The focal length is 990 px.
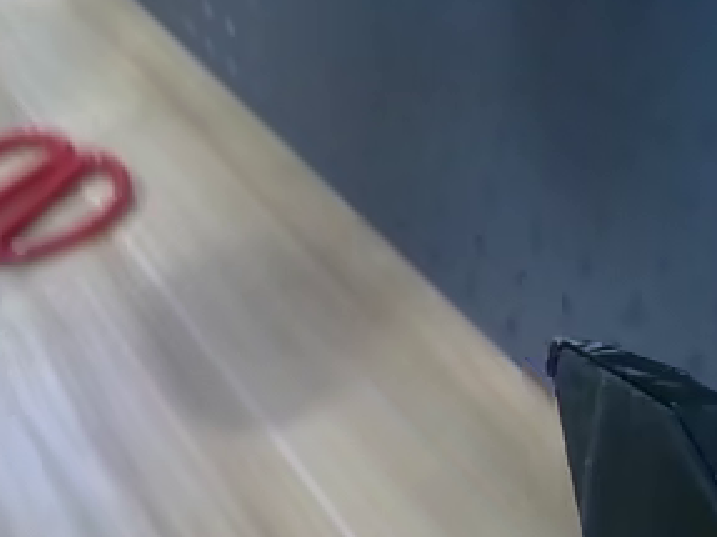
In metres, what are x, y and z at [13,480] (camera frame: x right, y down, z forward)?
(-0.123, 0.076, 0.339)

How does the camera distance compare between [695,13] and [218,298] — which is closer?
[695,13]

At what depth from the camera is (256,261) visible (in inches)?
17.19

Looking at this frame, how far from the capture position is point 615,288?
33.5 centimetres

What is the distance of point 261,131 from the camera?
507 mm

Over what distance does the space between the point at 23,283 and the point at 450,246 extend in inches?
7.13

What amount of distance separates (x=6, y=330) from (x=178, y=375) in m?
0.077

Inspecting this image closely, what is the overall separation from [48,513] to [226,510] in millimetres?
62

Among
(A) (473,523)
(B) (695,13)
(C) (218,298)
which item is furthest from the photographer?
(C) (218,298)

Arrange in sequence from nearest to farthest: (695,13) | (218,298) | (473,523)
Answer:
(695,13)
(473,523)
(218,298)

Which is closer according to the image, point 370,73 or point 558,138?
point 558,138

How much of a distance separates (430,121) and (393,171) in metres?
0.039

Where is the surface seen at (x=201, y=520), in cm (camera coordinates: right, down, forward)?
(-5.4, 8.6, 33.4)

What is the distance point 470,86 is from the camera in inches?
14.22

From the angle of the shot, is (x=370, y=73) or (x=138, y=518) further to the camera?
(x=370, y=73)

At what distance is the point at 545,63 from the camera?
327 millimetres

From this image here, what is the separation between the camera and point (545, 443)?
0.371 meters

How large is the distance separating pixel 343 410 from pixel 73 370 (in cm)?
10.7

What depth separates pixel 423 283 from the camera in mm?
430

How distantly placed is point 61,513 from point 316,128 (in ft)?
0.709

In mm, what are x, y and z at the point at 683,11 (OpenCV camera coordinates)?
(83, -66, 277)

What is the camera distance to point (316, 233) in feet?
1.482

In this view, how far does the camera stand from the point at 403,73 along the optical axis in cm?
39.2
